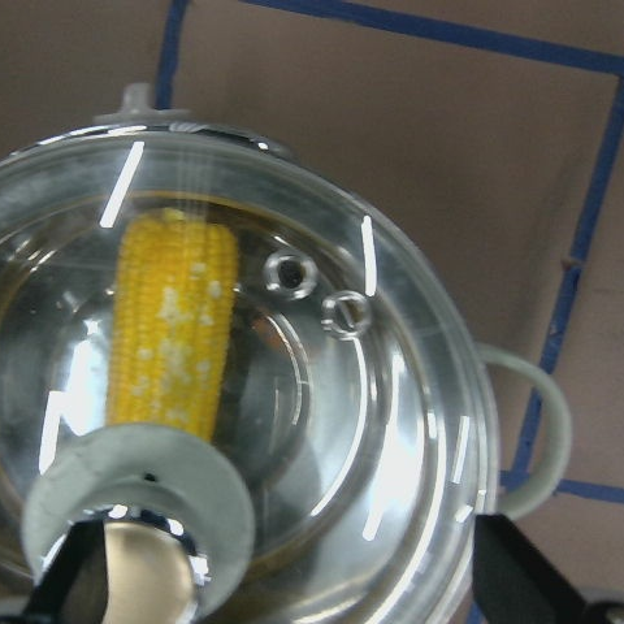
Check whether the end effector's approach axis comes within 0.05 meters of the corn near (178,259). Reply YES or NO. NO.
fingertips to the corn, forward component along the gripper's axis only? 0.090 meters.
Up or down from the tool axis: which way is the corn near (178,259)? Up.
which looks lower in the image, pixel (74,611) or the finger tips Pixel (74,611).
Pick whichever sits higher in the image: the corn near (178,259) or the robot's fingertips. The corn near (178,259).
